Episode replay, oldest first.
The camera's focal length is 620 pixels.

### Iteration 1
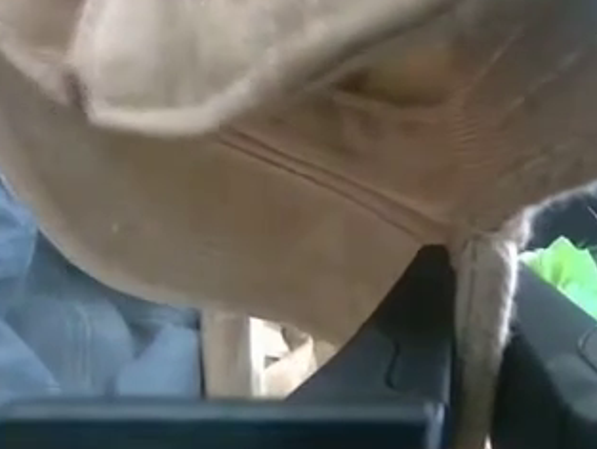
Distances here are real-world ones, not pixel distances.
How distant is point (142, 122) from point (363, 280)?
5.2 cm.
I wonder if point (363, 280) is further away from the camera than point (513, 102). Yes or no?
Yes.
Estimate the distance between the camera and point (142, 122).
8.4 cm.
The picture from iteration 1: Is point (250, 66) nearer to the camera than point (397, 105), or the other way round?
Point (250, 66).
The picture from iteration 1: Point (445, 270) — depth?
8.8 cm.

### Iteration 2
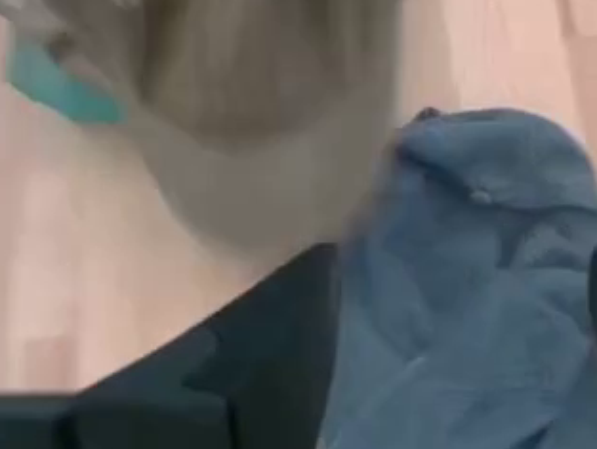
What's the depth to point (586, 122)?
45.0 cm.
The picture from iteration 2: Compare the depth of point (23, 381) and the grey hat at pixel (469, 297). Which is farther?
Point (23, 381).

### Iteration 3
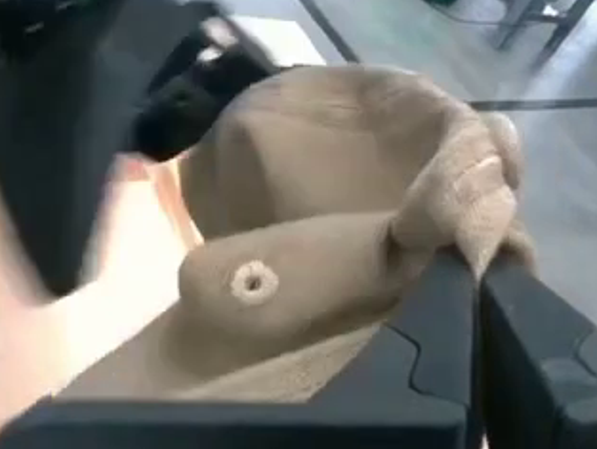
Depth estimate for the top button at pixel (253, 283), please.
13.0 cm.
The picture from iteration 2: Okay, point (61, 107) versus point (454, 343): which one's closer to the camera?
Point (454, 343).
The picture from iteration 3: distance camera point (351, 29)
282.6 cm.
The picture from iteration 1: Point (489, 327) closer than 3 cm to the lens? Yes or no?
No.
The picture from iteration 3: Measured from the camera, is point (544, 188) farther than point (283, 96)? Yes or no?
Yes.
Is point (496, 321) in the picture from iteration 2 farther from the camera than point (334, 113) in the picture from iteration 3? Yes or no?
Yes.
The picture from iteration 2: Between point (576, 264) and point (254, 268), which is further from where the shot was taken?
Point (254, 268).
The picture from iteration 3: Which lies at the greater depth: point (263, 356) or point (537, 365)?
Point (263, 356).
